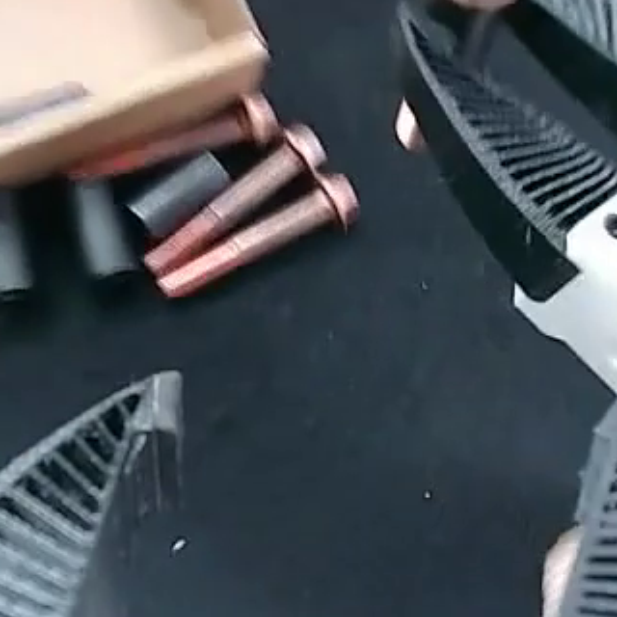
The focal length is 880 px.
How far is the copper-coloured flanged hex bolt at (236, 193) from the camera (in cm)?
33.3
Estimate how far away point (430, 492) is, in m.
0.306
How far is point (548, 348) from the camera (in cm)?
32.6
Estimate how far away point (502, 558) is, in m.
0.303
